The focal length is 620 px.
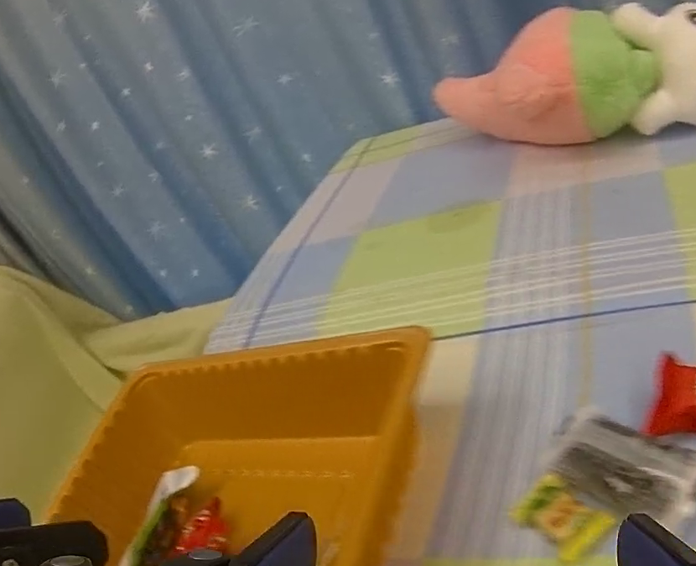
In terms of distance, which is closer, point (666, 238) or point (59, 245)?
point (666, 238)

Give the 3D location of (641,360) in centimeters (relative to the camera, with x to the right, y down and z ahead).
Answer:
(17.2, 4.3, 33.9)

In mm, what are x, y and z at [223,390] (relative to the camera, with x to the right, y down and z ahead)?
(-91, 74, 440)

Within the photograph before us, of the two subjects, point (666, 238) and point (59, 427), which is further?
point (59, 427)

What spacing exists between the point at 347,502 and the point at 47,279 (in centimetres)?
122.7

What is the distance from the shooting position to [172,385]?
18.34 inches

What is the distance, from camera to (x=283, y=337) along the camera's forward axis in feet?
1.79

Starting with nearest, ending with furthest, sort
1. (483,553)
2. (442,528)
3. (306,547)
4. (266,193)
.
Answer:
(306,547), (483,553), (442,528), (266,193)

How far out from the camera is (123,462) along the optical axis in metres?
0.45

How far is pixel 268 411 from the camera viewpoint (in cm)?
42.7

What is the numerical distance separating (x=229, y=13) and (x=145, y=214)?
47.7 centimetres

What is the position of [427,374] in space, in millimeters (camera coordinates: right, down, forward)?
(54, 62, 421)

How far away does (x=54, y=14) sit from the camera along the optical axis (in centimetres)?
98.4

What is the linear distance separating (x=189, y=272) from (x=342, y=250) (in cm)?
72.6

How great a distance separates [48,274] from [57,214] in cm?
17.6

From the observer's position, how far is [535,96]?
51.4 cm

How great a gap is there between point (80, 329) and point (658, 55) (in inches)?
48.45

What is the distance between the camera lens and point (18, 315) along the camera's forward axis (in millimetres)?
1201

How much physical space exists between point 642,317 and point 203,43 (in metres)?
0.79

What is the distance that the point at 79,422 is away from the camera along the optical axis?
1261 millimetres

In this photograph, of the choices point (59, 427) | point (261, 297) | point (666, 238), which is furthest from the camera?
point (59, 427)

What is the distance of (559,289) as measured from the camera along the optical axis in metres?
0.42

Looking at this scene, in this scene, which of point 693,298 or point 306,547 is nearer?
point 306,547
